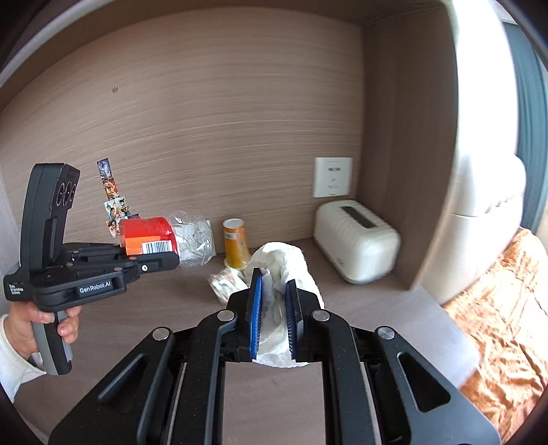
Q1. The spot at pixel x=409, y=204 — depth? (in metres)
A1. About 0.309 metres.

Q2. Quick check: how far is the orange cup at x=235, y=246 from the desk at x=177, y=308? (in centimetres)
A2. 15.3 centimetres or so.

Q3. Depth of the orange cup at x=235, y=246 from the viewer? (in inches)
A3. I'd say 14.8 inches.

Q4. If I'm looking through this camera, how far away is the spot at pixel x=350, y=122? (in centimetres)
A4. 37.3 centimetres.

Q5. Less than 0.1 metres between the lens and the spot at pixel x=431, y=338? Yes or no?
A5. No

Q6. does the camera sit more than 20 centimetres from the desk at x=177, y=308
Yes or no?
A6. Yes

